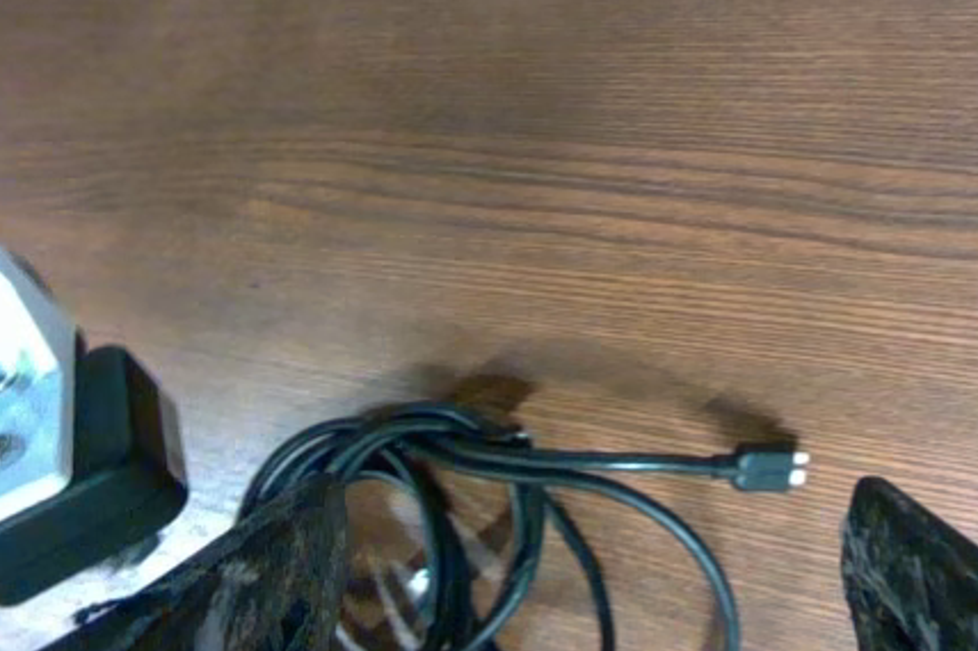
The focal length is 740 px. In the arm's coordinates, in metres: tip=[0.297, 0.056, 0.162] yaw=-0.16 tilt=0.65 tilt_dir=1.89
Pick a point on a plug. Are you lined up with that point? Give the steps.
Plug: pixel (771, 464)
Going straight down, the gripper lands at: (760, 424)
Gap right in the picture ≈ 0.005 m
Gap up in the picture ≈ -0.011 m
Picture right, in the arm's axes = (cos(yaw), sin(yaw)) = (cos(-0.16), sin(-0.16)) = (0.987, -0.159)
Picture up, in the arm's axes = (-sin(yaw), cos(yaw)) = (0.159, 0.987)
Move = gap right × picture right + gap up × picture up = 0.005 × (0.987, -0.159) + (-0.011) × (0.159, 0.987) = (0.003, -0.012) m
New position = tip + move = (0.297, 0.056) + (0.003, -0.012) = (0.300, 0.044) m
Distance to move = √(0.003² + (-0.012)²) = 0.012 m
Lined up (within 0.02 m)? 0.012 < 0.02, so yes
